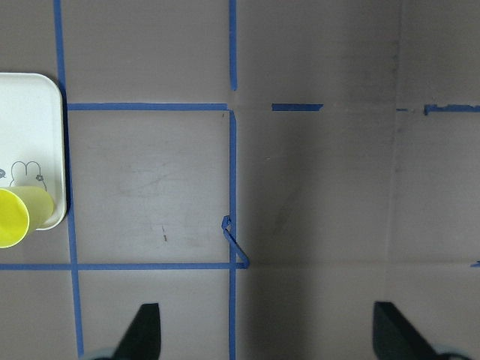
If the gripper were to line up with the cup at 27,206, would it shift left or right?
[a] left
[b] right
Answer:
a
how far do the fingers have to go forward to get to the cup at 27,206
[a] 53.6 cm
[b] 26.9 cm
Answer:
b
